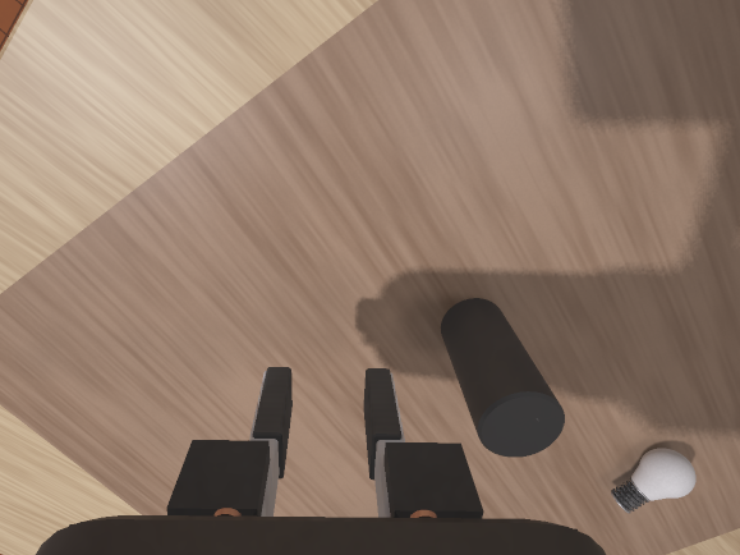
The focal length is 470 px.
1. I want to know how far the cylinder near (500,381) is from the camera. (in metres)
0.14 m
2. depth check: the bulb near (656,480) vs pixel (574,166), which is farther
the bulb near (656,480)
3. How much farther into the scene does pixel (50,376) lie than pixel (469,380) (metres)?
0.04 m
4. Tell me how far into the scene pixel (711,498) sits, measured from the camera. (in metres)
0.25 m
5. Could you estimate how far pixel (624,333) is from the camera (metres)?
0.20 m
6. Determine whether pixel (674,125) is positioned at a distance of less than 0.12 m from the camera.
no
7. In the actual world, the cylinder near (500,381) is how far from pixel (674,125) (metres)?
0.11 m
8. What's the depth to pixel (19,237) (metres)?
0.17 m
